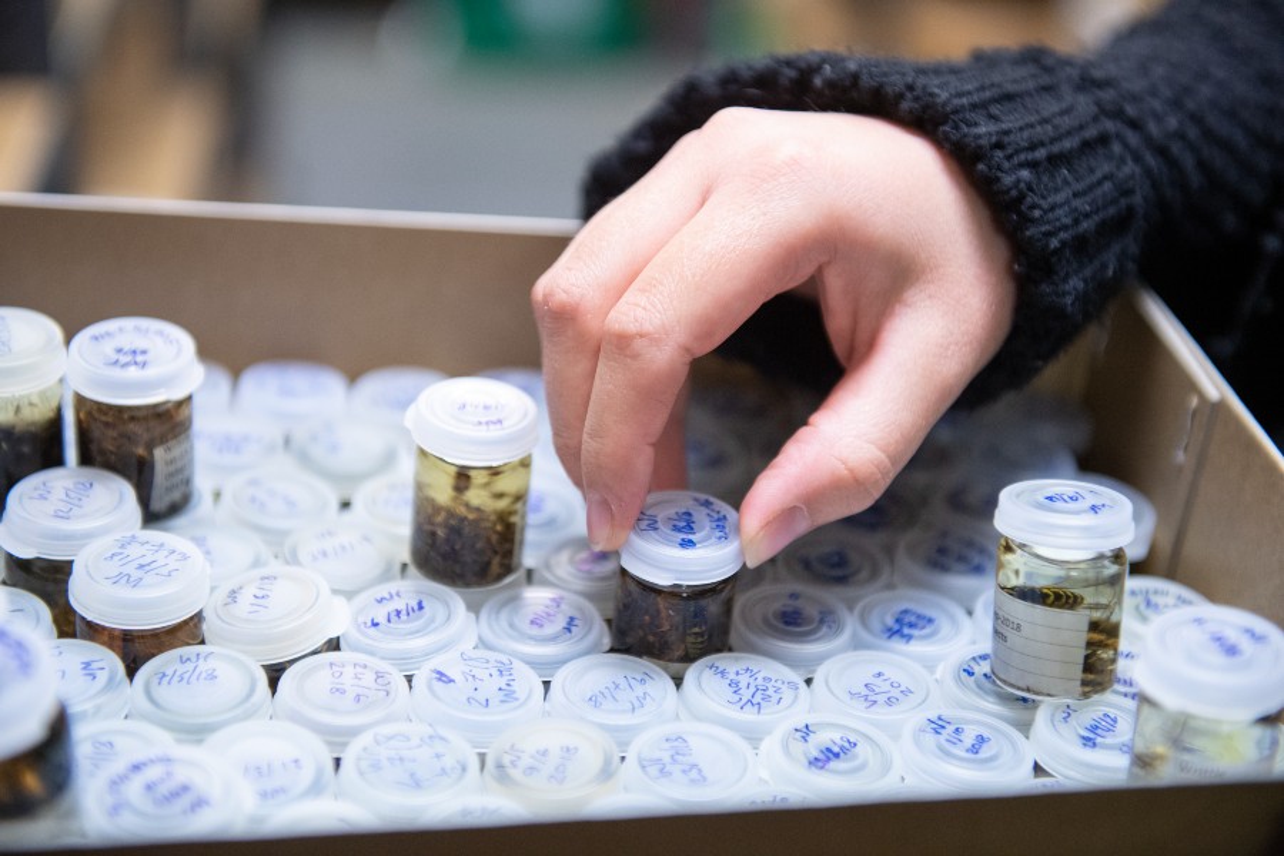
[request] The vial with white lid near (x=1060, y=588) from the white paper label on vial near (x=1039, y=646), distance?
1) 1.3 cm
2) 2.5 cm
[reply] 1
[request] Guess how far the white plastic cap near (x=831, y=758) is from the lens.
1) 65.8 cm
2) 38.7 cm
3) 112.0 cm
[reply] 2
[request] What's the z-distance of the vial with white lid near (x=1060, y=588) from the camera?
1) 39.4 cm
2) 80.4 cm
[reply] 1
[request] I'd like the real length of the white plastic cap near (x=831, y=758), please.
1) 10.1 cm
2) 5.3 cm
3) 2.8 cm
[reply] 3
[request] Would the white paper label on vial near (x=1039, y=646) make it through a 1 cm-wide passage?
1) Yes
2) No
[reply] 2
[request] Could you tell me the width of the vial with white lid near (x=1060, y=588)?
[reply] 2.6 cm
